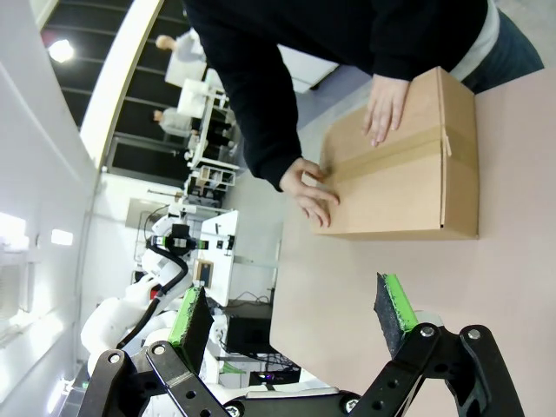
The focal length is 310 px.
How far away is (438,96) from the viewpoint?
1.332 ft

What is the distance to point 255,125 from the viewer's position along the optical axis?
660 mm

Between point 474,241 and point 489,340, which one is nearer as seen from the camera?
point 489,340

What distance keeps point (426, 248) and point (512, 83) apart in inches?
12.71

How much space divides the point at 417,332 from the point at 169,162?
512.8cm

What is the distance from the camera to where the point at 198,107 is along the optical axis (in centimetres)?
399.3

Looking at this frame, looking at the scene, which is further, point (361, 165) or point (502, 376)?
point (361, 165)

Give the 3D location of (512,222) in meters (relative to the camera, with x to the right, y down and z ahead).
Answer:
(0.334, 0.010, 0.367)

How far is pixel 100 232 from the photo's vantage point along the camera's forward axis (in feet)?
14.672

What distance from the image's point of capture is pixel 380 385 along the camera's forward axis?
7.7 centimetres

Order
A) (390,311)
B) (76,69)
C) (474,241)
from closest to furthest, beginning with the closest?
1. (390,311)
2. (474,241)
3. (76,69)

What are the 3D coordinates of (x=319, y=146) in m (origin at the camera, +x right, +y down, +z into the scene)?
(0.339, -0.582, 2.612)

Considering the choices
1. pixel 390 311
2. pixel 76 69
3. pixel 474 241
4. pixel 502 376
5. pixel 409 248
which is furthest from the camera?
pixel 76 69

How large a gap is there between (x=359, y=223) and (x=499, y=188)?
0.246 m

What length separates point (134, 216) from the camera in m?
4.649

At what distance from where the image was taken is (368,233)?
1.714 ft

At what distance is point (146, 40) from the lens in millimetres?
4366

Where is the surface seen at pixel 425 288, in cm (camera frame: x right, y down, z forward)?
(25.2, 12.6, 49.8)

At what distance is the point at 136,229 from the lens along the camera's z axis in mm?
4680

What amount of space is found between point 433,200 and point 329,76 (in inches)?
100.06

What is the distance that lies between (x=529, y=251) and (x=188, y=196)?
188.51 inches

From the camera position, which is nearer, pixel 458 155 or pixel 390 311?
pixel 390 311

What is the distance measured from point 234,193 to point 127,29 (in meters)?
3.235
